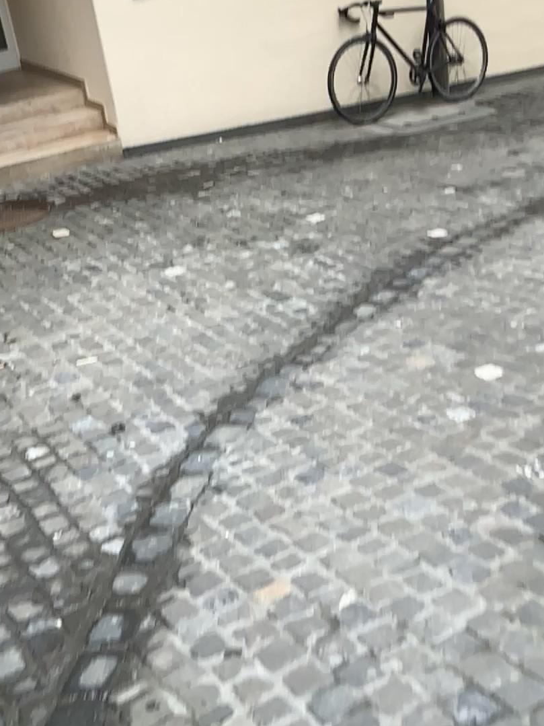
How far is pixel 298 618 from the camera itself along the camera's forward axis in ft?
8.46

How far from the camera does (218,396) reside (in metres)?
3.89

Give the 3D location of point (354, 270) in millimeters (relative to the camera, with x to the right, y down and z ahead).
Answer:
(369, -414, 4784)

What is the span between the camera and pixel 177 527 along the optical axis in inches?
121

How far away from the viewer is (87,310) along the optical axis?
4.73 meters

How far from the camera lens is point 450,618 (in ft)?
8.15

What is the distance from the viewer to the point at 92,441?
12.2ft

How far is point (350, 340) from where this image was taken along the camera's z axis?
13.6 ft

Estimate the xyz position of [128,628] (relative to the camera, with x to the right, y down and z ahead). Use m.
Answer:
(-0.36, 0.65, 2.66)

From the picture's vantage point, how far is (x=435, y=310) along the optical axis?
4.27 meters

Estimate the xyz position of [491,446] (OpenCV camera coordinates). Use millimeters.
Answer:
(680, 260, 3350)

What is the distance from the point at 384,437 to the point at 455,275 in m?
1.29

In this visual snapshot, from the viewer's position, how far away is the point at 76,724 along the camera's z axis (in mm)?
2348
